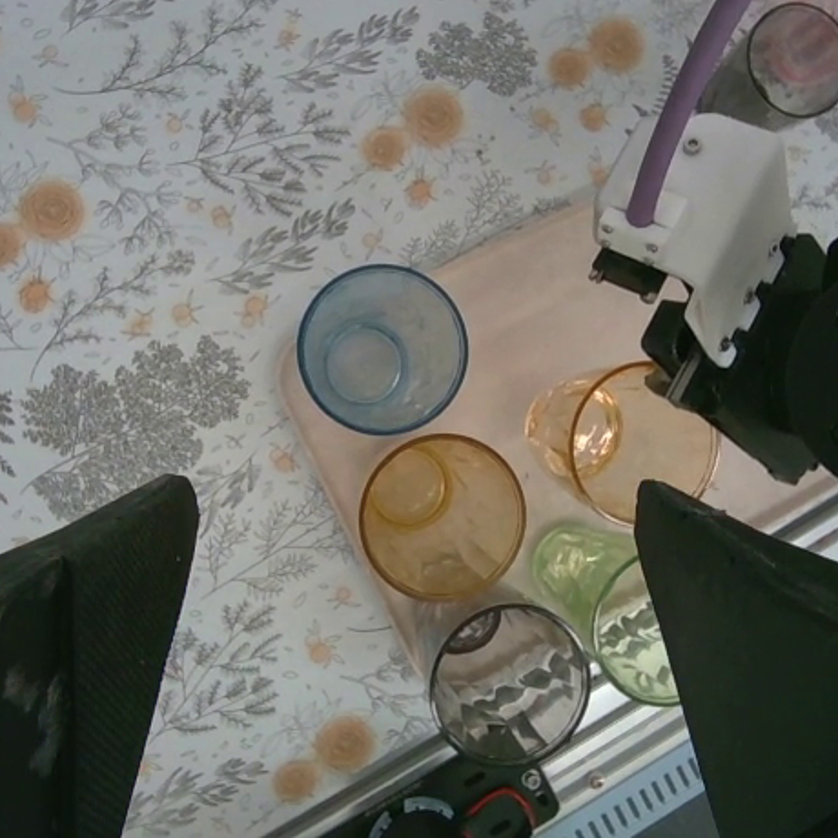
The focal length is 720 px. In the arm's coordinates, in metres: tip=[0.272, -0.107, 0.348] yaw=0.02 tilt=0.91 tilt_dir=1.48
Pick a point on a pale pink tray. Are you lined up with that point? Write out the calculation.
Pale pink tray: at (545, 327)
Where the gripper would land if lowered vertically: (349, 445)
Offset right in the picture: about 0.138 m
Offset up in the picture: about 0.081 m
Picture right, in the arm's axes = (cos(yaw), sin(yaw)) = (cos(0.02), sin(0.02)) = (1.000, 0.020)
Picture up, in the arm's axes = (-sin(yaw), cos(yaw)) = (-0.020, 1.000)
Move = offset right * picture right + offset up * picture up = 0.138 * (1.000, 0.020) + 0.081 * (-0.020, 1.000) = (0.136, 0.084) m
New position = tip + move = (0.272, -0.107) + (0.136, 0.084) = (0.408, -0.023) m
Length of the move = sqrt(0.136^2 + 0.084^2) = 0.160 m
Lined up (within 0.02 m)? 0.160 >= 0.02, so no
